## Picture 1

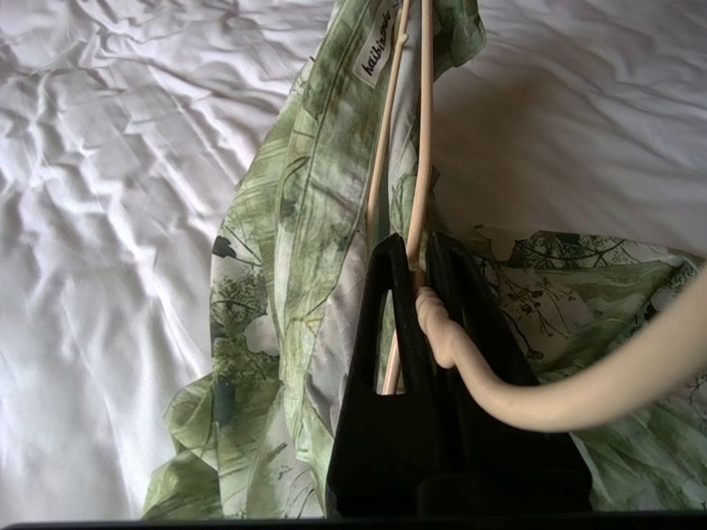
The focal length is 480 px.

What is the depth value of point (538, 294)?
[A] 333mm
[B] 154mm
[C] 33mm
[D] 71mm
A

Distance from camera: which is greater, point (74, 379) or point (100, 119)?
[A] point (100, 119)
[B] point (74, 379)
A

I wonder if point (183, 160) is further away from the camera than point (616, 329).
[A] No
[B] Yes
B

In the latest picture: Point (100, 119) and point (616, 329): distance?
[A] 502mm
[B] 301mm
A

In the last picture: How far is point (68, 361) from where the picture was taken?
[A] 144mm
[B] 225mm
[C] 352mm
C

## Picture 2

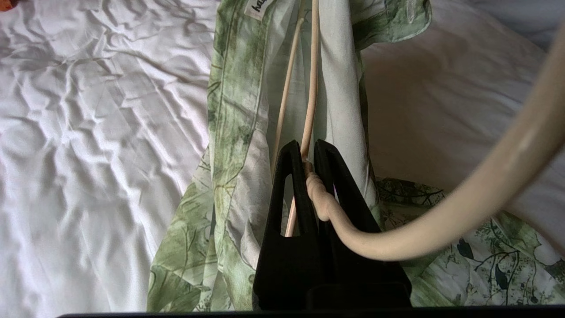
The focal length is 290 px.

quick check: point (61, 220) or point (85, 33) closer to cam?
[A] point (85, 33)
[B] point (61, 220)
B

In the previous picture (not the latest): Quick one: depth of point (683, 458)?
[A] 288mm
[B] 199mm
A

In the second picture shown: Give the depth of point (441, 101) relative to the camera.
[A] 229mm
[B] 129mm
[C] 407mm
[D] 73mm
C

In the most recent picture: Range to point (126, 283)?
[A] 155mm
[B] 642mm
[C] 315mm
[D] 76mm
C

